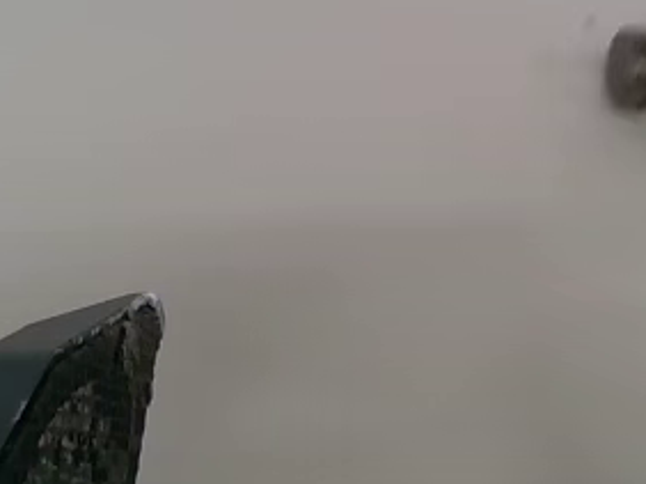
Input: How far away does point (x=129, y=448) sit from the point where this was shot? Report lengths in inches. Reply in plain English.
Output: Looking through the camera, point (x=129, y=448) is about 3.7 inches away.
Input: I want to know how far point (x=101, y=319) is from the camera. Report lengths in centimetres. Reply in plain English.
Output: Point (x=101, y=319) has a depth from the camera of 8.9 centimetres.
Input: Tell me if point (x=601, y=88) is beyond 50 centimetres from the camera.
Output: No.
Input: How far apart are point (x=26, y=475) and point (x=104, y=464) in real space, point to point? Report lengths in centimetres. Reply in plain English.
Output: The segment joining point (x=26, y=475) and point (x=104, y=464) has a length of 1.8 centimetres.
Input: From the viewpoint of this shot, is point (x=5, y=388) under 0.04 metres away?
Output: No.
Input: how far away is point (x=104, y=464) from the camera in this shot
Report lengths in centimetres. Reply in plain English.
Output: The distance from the camera to point (x=104, y=464) is 8.6 centimetres.
